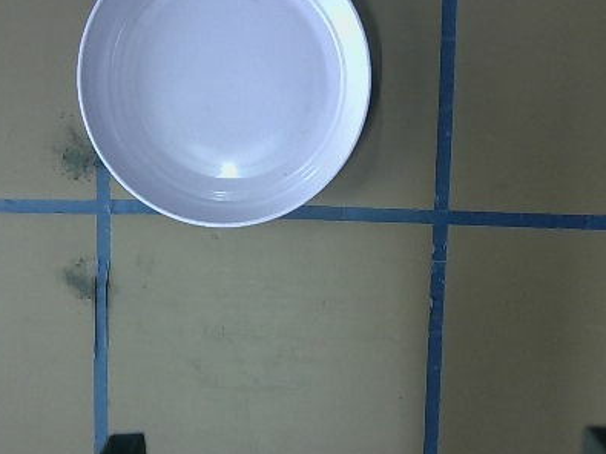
<question>How far does the spot at pixel (603, 91) lie from the point of view of this shot?
1) 777 millimetres 2) 471 millimetres</question>
<answer>2)</answer>
<question>Is the lavender plate @ (224, 75) less than 1100 millimetres out from the lens?
1) Yes 2) No</question>
<answer>1)</answer>
<question>Depth to the spot at pixel (183, 40), please.
1) 751 millimetres 2) 493 millimetres 3) 324 millimetres</question>
<answer>2)</answer>
<question>Camera-to-spot at pixel (39, 59) range?
1) 199 millimetres 2) 318 millimetres 3) 509 millimetres</question>
<answer>3)</answer>
<question>depth of the spot at pixel (57, 341)
1) 246 millimetres 2) 534 millimetres</question>
<answer>2)</answer>
<question>dist the spot at pixel (183, 40) to the lavender plate @ (224, 75)?
1) 20 millimetres 2) 38 millimetres 3) 75 millimetres</question>
<answer>2)</answer>
<question>depth of the spot at pixel (79, 402)
1) 356 millimetres 2) 538 millimetres</question>
<answer>2)</answer>
<question>distance camera the spot at pixel (29, 282)
1) 191 millimetres 2) 318 millimetres 3) 531 millimetres</question>
<answer>3)</answer>
